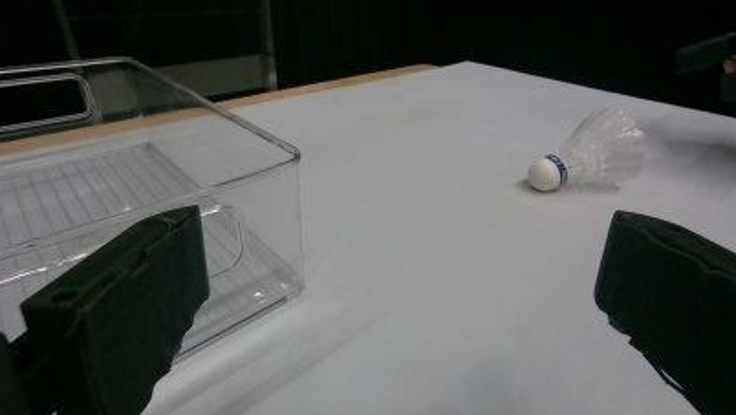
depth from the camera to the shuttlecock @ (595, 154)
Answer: 302 mm
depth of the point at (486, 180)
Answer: 332 mm
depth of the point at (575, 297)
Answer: 217 mm
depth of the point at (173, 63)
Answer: 1579 mm
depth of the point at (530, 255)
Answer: 247 mm
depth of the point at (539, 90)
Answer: 593 mm
